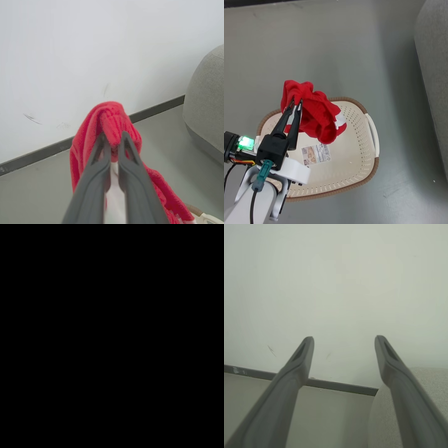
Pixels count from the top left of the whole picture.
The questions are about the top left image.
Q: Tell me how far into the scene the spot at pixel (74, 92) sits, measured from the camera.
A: In this image, the depth of the spot at pixel (74, 92) is roughly 671 mm.
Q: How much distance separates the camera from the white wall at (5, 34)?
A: The photo places the white wall at (5, 34) at a depth of 510 mm.
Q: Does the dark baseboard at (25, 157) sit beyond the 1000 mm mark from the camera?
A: No
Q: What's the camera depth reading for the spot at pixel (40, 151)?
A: From the lens, the spot at pixel (40, 151) is about 724 mm away.
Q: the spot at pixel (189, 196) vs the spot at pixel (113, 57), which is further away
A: Ranking the spot at pixel (189, 196) and the spot at pixel (113, 57) by depth, the farther comes out as the spot at pixel (113, 57).
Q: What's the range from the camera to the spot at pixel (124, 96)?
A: Seen from the camera, the spot at pixel (124, 96) lies at a depth of 768 mm.
